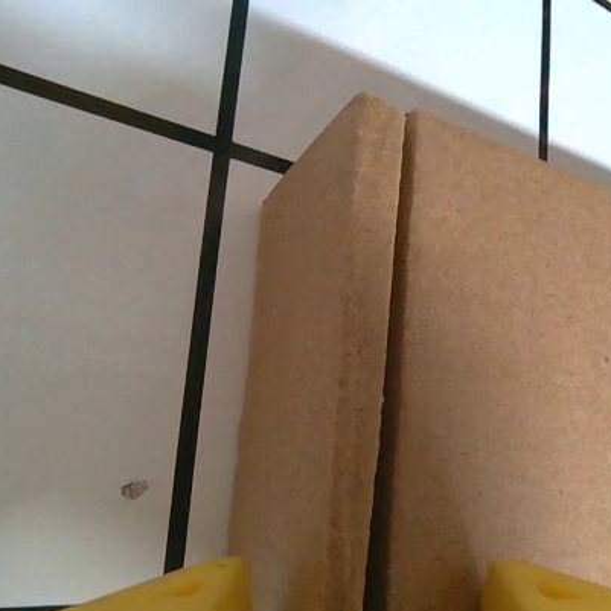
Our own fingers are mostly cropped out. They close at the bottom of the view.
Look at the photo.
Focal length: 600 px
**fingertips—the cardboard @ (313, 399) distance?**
Approx. 0.031 metres

